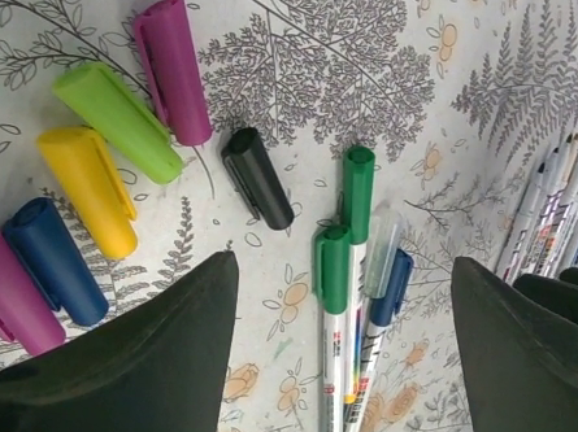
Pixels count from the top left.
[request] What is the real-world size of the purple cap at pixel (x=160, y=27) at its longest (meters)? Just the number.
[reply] 0.040
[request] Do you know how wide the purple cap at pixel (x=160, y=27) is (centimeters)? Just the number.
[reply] 1.4
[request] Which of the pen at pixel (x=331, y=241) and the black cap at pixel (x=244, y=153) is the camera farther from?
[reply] pen
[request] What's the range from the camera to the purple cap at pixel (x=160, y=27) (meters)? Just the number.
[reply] 0.145
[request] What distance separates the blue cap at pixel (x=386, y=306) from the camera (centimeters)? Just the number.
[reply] 27.9
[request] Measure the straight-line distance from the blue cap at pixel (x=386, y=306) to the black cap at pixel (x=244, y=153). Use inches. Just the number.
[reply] 5.2
